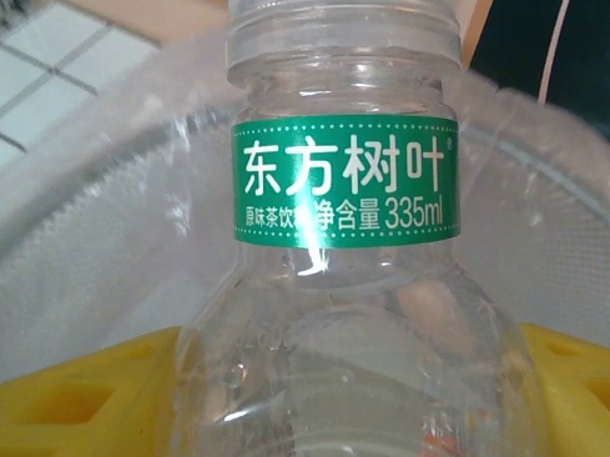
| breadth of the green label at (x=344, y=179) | 2.1 centimeters |
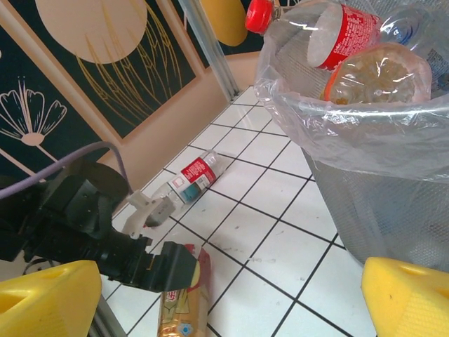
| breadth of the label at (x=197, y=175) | 6.2 centimeters |
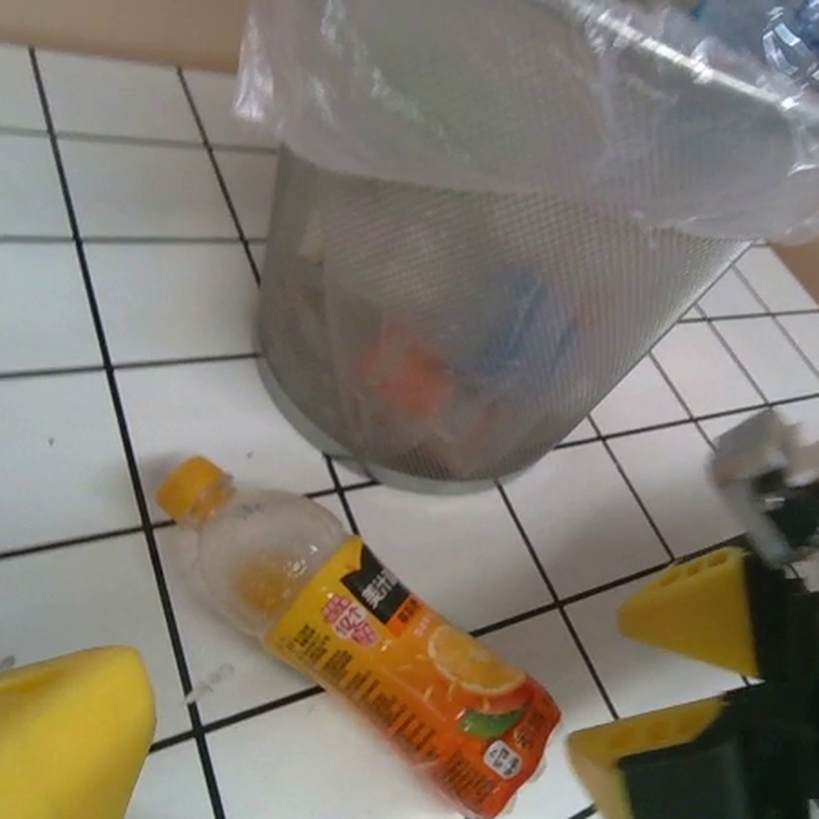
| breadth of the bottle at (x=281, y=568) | 5.3 centimeters |
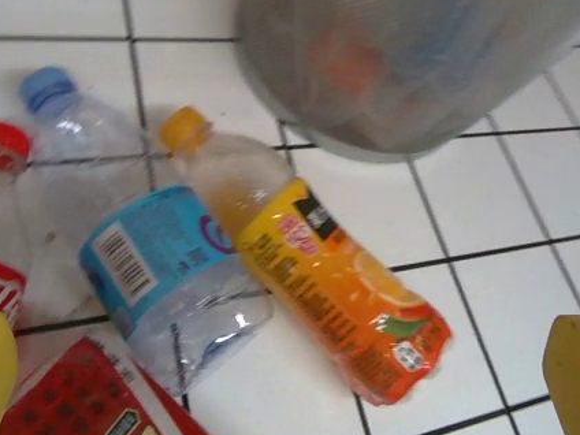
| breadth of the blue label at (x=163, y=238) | 4.6 centimeters |
